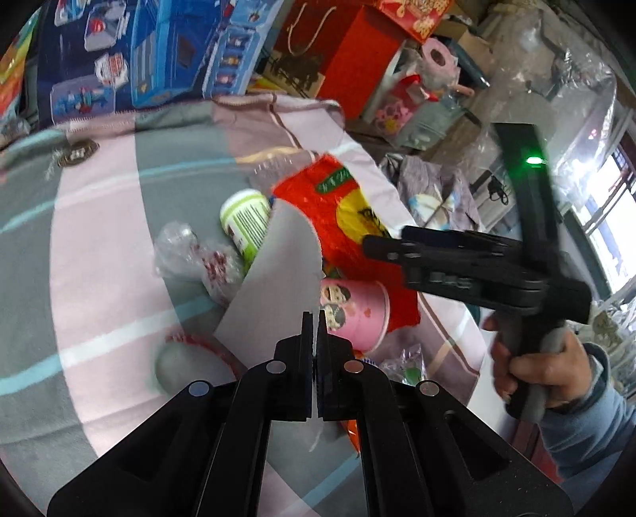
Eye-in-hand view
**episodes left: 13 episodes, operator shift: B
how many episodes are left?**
There are 13 episodes left.

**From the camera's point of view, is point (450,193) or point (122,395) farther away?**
point (450,193)

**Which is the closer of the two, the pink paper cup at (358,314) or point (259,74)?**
pink paper cup at (358,314)

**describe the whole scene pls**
Black gripper jaws reach in from the bottom over a pink, grey and white plaid cloth holding a pink cup, a red packet, a green-and-white container and some clear plastic. On the right, a hand in a blue sleeve holds a black device with a green light. Boxes, bags and plastic wrapping are piled up in the background.

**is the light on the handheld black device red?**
No, it's green.

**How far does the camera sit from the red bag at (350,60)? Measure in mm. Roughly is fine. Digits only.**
486

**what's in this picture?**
A wrist-camera view of a plaid cloth-covered surface with a pink cup, a red packet and other clutter, with black gripper jaws in front and a hand holding another black device at the right.

